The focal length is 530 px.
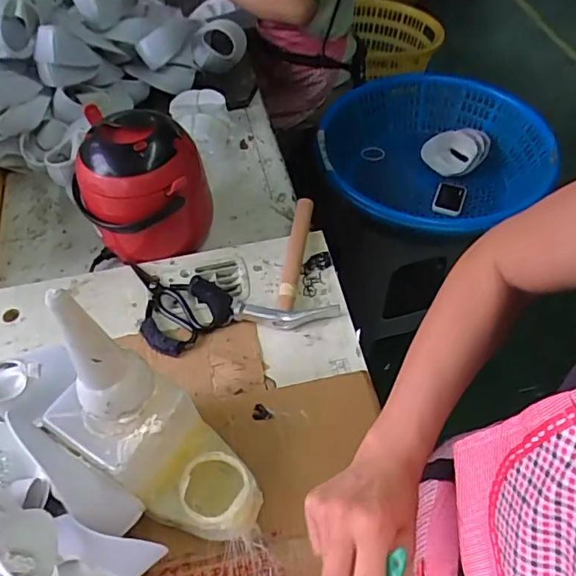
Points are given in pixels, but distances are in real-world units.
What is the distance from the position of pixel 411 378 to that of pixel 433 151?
106.1cm

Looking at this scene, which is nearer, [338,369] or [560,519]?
[560,519]

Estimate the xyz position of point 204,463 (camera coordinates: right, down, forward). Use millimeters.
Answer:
(-86, 182, 553)

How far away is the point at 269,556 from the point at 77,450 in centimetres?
21.8

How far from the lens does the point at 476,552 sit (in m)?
0.33

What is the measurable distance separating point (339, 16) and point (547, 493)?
1.48m

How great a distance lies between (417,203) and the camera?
131.5 cm

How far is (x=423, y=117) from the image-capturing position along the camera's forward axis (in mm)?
1494

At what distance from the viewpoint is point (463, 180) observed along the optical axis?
1329 mm

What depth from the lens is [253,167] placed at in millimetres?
1023

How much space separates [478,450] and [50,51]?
0.89m

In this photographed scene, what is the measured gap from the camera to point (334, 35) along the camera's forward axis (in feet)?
4.76

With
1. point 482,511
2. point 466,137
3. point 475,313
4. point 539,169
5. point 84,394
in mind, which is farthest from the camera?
point 466,137

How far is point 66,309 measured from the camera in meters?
0.43

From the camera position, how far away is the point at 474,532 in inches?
13.11

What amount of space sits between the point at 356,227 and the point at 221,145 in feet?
1.49

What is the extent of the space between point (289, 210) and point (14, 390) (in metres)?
0.51

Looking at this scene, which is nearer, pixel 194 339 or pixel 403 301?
pixel 194 339

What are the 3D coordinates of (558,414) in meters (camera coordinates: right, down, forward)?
(0.137, 0.064, 0.270)

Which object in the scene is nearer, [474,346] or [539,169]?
[474,346]

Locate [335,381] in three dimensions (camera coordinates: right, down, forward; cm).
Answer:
(5.9, 11.6, 65.8)

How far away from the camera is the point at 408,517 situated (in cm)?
39.2

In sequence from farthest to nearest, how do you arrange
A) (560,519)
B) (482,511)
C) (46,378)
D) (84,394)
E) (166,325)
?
(166,325) → (46,378) → (84,394) → (482,511) → (560,519)
